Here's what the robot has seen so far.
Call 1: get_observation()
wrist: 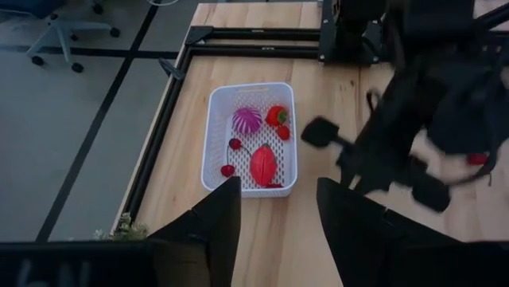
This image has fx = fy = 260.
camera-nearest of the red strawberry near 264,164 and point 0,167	The red strawberry near 264,164.
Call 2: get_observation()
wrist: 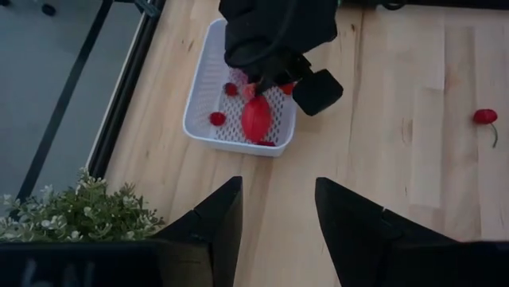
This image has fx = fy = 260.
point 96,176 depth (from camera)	42cm.
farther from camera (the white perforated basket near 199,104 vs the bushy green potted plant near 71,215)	The white perforated basket.
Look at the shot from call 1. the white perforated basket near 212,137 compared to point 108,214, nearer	The white perforated basket near 212,137.
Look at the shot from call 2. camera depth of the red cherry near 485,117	37cm.
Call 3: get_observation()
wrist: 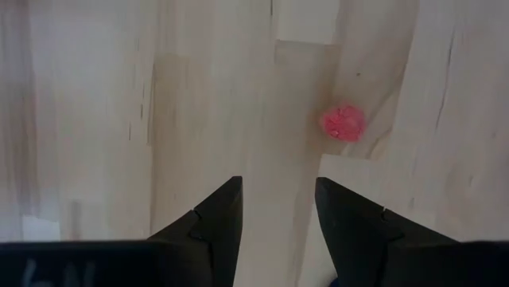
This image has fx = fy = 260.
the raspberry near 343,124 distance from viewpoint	18cm.
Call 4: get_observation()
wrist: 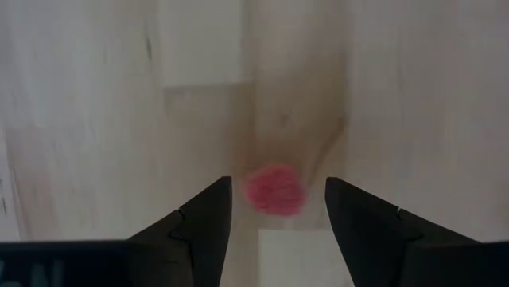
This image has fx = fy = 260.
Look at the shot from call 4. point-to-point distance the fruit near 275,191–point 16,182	15cm.
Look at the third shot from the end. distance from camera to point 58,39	160cm.
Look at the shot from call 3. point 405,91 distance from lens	18cm.
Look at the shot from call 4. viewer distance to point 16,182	15cm.
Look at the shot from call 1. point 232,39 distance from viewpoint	63cm.
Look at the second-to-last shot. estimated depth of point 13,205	25cm.
